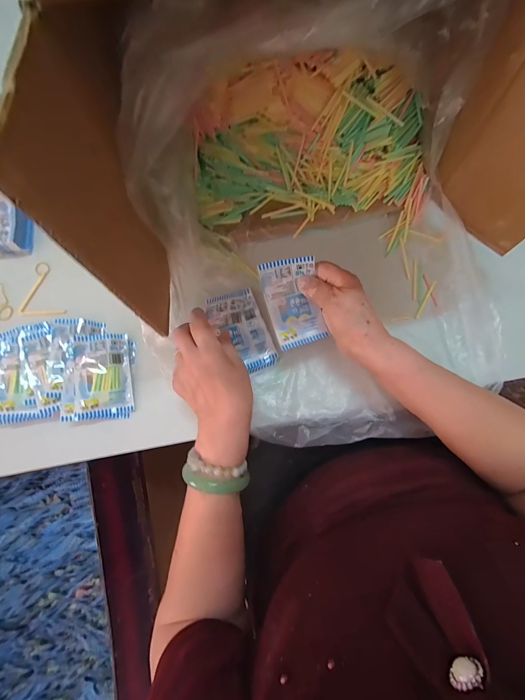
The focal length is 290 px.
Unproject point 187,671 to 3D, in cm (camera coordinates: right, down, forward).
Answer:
(-5.9, 25.2, 22.9)

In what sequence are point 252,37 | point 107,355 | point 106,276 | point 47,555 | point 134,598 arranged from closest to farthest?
point 106,276 → point 252,37 → point 107,355 → point 134,598 → point 47,555

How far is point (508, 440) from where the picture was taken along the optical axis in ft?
0.916

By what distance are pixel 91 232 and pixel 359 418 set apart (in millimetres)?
335

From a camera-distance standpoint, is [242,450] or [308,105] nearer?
[242,450]

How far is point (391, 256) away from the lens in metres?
0.428

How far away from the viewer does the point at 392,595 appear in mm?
210

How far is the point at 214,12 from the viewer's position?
0.844ft

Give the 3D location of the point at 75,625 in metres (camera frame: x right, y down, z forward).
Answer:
(-0.304, 0.448, 0.477)

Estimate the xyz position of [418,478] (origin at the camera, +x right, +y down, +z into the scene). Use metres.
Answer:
(0.166, 0.137, 0.308)

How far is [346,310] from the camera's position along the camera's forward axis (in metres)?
0.312

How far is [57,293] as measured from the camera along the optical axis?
463 mm

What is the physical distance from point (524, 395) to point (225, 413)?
120.8cm

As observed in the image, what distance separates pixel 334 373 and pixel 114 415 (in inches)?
11.65

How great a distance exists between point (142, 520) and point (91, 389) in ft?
1.034

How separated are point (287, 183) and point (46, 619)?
0.775 meters

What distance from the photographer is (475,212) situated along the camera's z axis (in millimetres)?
379

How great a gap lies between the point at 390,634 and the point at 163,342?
0.354 m

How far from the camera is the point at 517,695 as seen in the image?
0.147 metres

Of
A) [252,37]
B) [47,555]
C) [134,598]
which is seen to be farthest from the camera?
[47,555]

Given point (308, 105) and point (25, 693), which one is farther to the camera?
point (25, 693)

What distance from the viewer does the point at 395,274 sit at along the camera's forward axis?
0.428 metres

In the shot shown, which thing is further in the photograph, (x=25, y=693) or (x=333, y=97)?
(x=25, y=693)
